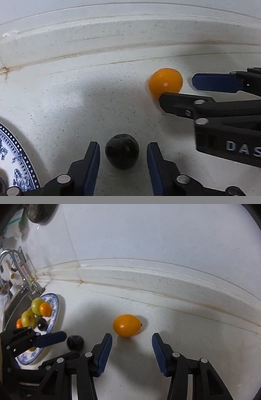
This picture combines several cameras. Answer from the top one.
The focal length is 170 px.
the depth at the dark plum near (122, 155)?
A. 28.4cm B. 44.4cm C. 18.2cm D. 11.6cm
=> D. 11.6cm
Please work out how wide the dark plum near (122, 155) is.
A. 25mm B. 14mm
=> A. 25mm
